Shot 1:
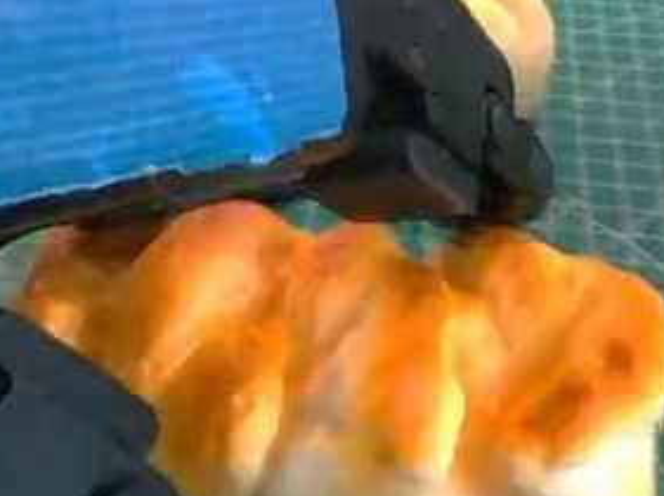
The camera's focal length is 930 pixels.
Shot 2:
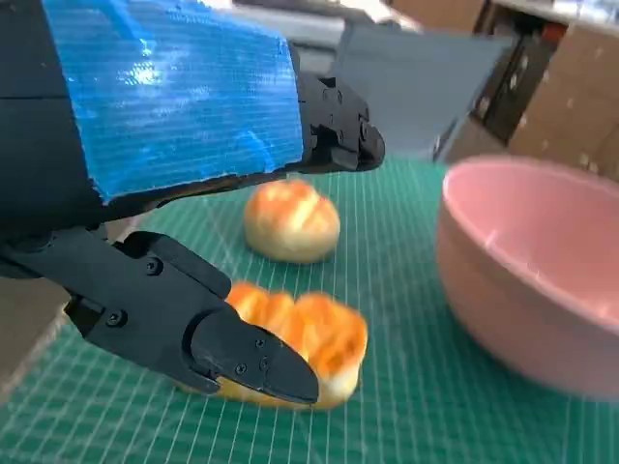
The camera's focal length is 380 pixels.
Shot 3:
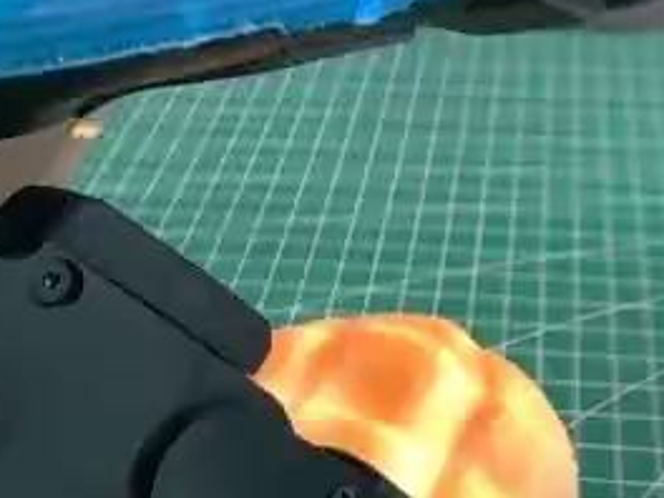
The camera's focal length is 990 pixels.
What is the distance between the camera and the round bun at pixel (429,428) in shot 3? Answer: Approximately 18.1cm
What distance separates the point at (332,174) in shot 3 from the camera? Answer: Approximately 31.5cm
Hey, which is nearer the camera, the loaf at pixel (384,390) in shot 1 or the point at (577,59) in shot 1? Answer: The loaf at pixel (384,390) in shot 1
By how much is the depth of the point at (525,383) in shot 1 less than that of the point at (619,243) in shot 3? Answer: 14.9cm
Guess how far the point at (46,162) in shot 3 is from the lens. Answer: Approximately 33.1cm
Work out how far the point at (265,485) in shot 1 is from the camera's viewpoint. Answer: Approximately 12.5cm
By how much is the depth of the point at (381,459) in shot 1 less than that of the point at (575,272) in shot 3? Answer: 14.8cm
